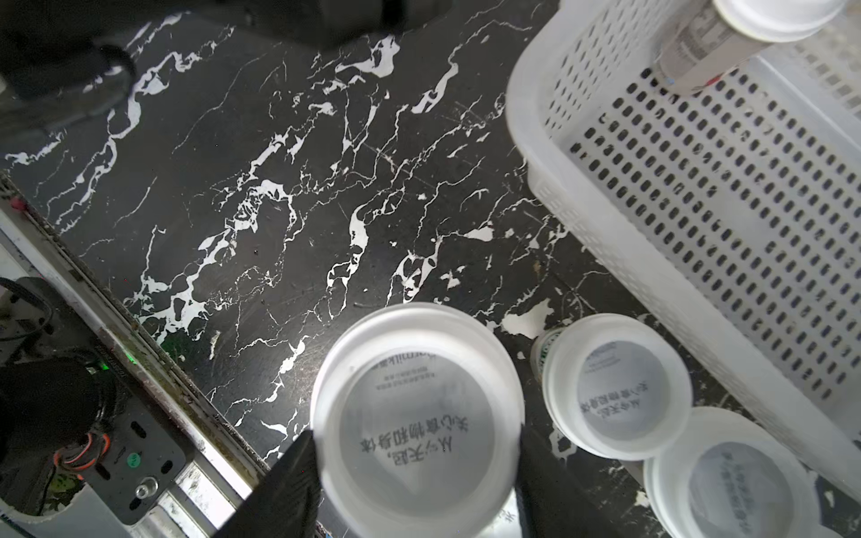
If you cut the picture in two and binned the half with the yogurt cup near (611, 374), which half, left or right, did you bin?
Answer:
Right.
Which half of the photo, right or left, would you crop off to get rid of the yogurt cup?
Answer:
Right.
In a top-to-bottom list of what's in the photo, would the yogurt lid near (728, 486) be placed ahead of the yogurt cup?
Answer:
No.
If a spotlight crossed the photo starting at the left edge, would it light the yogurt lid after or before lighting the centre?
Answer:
After.
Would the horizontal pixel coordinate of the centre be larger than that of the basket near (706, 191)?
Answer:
No.
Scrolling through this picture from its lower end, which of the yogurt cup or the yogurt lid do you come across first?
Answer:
The yogurt lid.
